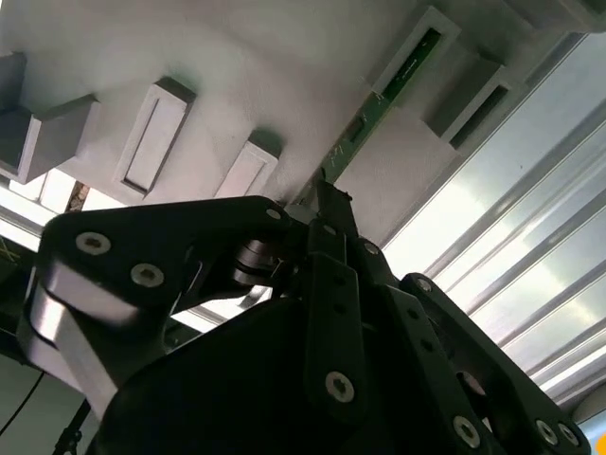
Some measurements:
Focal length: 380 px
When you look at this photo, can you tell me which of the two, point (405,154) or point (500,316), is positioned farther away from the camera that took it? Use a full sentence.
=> From the camera's viewpoint, the farther of point (405,154) and point (500,316) is point (500,316).
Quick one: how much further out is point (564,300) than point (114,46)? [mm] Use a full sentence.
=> The camera's distance to point (564,300) is greater than its distance to point (114,46) by 71 mm.
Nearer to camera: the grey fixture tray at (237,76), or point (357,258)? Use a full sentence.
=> Comparing the grey fixture tray at (237,76) and point (357,258), the smaller distance from the camera belongs to point (357,258).
